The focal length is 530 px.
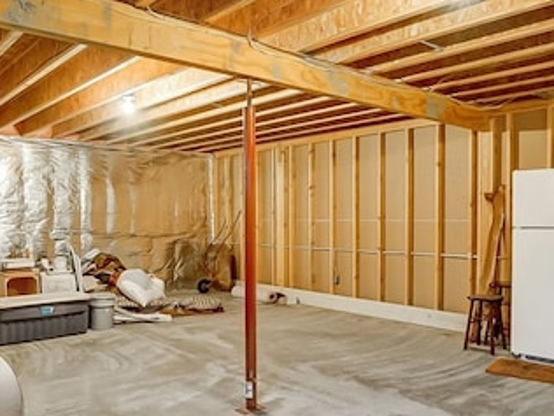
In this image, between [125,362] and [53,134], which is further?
[53,134]

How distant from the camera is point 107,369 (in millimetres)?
4315

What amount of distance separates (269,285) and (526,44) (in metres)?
5.57

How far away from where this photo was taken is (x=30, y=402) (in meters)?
3.52

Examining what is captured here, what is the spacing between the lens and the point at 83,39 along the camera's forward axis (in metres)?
2.71

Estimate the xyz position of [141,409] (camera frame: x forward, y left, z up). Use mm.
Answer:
(3398, 910, -1350)

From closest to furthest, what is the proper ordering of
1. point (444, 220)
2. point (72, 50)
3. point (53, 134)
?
point (72, 50), point (444, 220), point (53, 134)

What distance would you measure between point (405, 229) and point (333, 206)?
4.12 feet

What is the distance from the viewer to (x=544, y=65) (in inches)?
170

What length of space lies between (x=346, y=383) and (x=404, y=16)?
8.54 ft

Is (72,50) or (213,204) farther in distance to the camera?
(213,204)

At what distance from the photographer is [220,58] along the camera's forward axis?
3.22 m

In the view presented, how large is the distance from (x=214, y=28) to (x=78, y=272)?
4728 millimetres

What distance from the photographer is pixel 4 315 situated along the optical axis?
204 inches

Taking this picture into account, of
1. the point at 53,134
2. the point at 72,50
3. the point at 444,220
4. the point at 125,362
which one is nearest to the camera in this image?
the point at 72,50

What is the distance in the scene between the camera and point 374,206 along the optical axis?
708 cm

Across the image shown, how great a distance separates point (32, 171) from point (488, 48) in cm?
618

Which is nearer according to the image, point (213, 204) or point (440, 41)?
point (440, 41)

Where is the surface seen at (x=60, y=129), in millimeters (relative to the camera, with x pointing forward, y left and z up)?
(7424, 3061, 1094)

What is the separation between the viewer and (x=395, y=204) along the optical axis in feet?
22.4

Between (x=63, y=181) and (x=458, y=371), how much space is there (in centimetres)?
609

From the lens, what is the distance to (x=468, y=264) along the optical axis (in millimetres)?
5965

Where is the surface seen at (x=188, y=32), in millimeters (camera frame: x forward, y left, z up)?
(3071, 511, 992)
